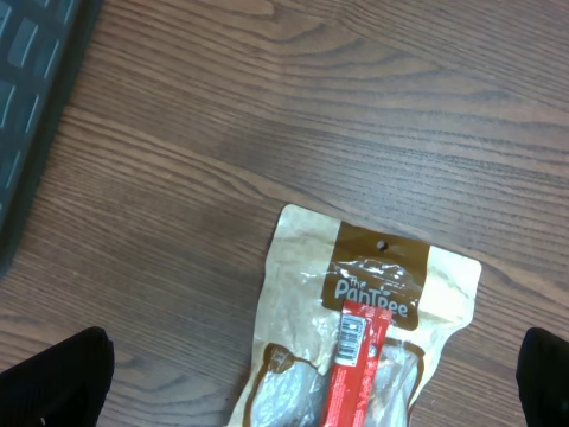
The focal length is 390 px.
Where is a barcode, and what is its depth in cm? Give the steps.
Location: (351, 324)
Endpoints: (346, 364), (354, 316)
Span in pixels = √((354 − 346)² + (364 − 316)²) = 49 px
Physical span ≈ 3.2 cm
Distance from the camera = focal length × physical span / span in pixels = 390 × 3.2 / 49 = 25.5 cm
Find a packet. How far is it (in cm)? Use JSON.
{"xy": [336, 262], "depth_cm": 27.0}
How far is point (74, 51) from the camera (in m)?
0.26
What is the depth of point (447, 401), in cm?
29.3
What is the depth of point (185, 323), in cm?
29.1
